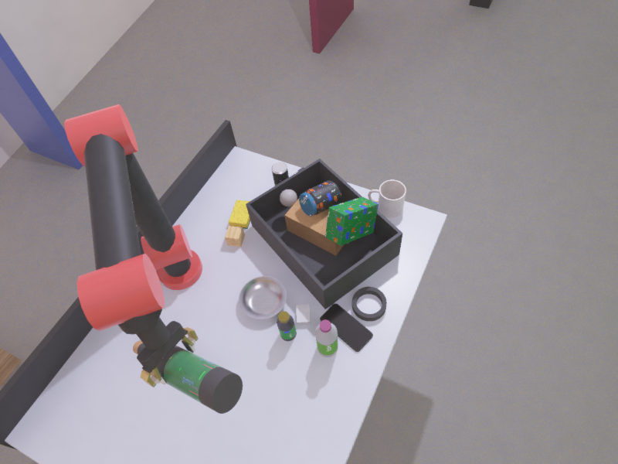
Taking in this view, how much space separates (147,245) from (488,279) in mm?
1755

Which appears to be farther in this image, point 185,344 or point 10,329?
point 10,329

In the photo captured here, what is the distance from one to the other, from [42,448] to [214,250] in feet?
2.338

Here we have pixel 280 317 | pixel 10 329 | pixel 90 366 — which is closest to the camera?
pixel 280 317

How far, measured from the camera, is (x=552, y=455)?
192.9 cm

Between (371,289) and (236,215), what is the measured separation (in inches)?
20.54

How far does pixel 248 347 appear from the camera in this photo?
4.420 ft

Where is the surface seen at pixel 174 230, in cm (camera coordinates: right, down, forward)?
(-38.7, -0.3, 135.0)

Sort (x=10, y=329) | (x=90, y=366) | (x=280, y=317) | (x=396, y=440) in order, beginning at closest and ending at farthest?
(x=280, y=317), (x=90, y=366), (x=396, y=440), (x=10, y=329)

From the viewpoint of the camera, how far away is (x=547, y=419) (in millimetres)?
2009

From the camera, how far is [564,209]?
2.619 metres

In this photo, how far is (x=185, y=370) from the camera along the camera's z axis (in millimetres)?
917

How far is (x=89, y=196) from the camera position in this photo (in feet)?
3.039

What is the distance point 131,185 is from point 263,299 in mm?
524

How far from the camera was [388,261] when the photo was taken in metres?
1.465

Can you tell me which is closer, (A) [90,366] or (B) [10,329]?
(A) [90,366]

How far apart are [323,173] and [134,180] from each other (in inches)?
26.78

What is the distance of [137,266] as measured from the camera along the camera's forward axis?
2.685 feet

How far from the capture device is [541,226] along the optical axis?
8.420ft

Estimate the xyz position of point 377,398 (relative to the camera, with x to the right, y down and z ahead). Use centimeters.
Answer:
(30.7, 74.7, 210.9)

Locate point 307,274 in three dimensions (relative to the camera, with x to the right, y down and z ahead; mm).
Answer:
(-6, 123, 1351)

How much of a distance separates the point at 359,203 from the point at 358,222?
0.213ft

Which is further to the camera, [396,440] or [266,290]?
[396,440]
